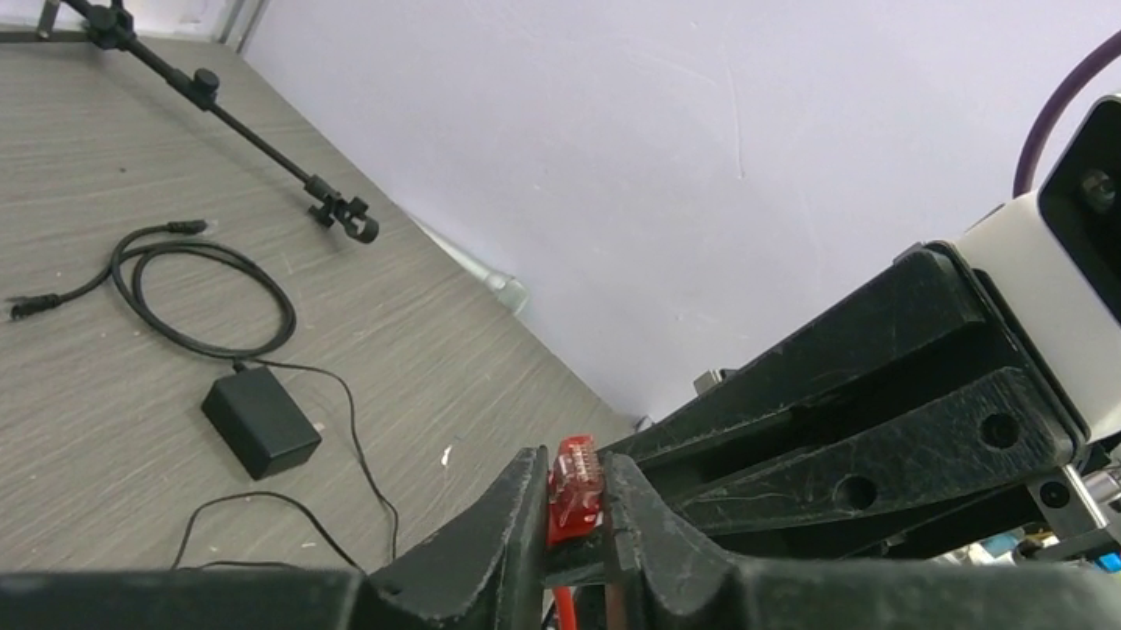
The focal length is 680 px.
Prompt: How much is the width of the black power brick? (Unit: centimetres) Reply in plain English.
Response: The black power brick: about 5.1cm.

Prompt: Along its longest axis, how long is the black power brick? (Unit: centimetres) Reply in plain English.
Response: around 7.8cm

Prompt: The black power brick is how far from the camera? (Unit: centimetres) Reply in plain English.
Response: The black power brick sits about 46.2cm away.

